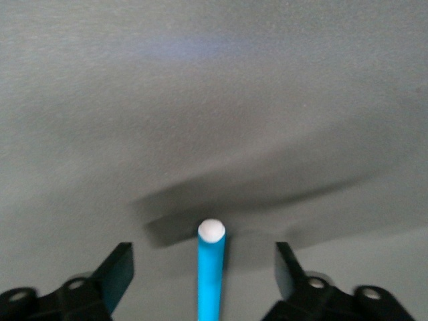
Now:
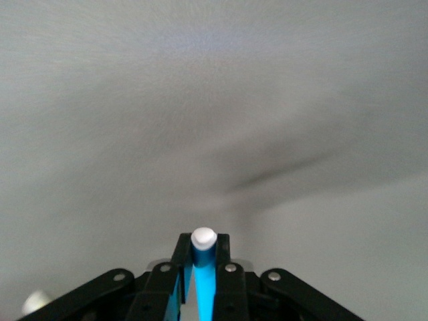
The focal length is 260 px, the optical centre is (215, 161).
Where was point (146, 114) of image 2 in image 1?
[152, 112]
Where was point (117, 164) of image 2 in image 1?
[112, 179]
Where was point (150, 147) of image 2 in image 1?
[156, 157]
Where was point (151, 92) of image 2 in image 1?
[161, 82]
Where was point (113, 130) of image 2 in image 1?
[107, 133]
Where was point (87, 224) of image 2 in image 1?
[72, 252]
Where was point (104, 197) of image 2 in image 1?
[94, 220]
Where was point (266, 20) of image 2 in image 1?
out of view
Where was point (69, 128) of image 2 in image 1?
[48, 129]
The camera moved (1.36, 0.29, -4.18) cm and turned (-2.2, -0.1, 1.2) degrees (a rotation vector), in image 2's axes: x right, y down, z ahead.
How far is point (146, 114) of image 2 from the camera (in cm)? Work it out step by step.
Match in image 1: (152, 112)
Lens distortion: small
Corrected for the turn = (152, 112) rotated by (2.2, 0.1, -1.2) degrees = (151, 103)
Parallax in y = 103 - 114 = -11 px
Pixels from centre = 103 - 161 = -58 px
Depth = (focal length * move down - pixels from centre * move ahead) / parallax = (260 * 0.29 - (-58) * (-4.18)) / (-11) = (75.4 - 242.44) / (-11) = -167.04 / (-11) = 15.2 cm
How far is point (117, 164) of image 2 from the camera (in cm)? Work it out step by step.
Match in image 1: (112, 179)
Lens distortion: small
Corrected for the turn = (112, 179) rotated by (2.2, 0.1, -1.2) degrees = (113, 171)
Parallax in y = 171 - 164 = 7 px, too small to triangulate
Depth by eye ≈ 17.5 cm
